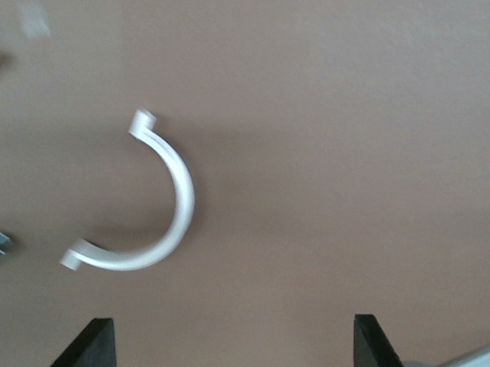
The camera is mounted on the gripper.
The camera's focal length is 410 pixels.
Counting only the direction the gripper points, the white curved strip is ahead of the jaw tips by 28.0 cm.
Taken left-right from the claw, the white curved strip is located 18.6 cm to the left.
